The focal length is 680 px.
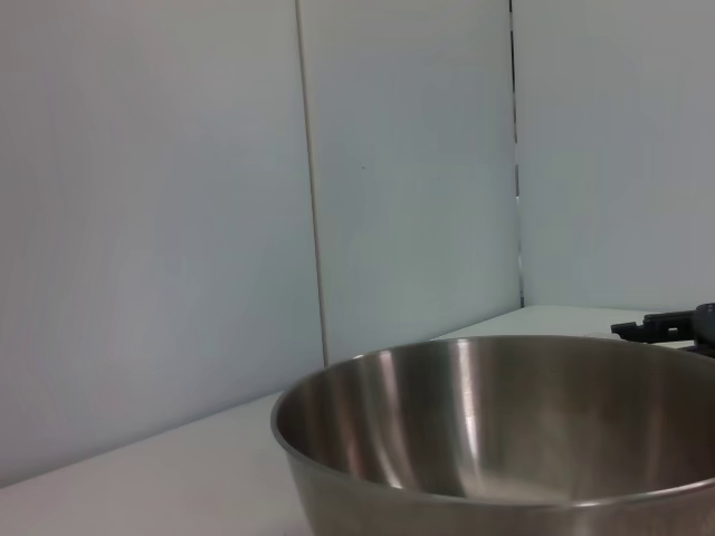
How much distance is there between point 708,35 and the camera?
2.483 ft

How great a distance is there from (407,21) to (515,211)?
12.38 inches

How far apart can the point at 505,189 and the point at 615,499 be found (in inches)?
29.50

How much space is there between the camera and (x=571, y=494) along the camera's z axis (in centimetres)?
36.1

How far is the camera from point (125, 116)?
0.533m

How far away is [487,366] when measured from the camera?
389 millimetres

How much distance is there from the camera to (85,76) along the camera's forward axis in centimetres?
50.9

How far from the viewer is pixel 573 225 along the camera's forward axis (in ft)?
2.945

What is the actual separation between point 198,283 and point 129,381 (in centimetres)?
9.9

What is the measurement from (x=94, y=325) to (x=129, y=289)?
0.126 feet

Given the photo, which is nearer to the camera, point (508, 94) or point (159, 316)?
point (159, 316)

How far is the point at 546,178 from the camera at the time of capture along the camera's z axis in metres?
0.913

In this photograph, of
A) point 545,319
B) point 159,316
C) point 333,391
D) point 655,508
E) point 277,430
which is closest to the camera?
point 655,508

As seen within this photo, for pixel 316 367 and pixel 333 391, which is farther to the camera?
pixel 316 367

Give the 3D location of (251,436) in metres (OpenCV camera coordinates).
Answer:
(-0.076, 0.129, 0.529)

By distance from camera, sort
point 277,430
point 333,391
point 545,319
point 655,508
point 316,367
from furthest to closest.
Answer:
point 545,319 → point 316,367 → point 333,391 → point 277,430 → point 655,508

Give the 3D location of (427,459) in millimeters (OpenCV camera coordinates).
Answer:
(42, 103, 371)

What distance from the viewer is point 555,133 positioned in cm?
89.7

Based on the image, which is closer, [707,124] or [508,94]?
[707,124]

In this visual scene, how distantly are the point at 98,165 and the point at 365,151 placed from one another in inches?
11.60

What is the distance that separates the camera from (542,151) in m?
0.913

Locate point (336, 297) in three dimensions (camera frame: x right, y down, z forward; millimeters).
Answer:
(-14, 28, 702)

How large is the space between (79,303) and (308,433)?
277mm
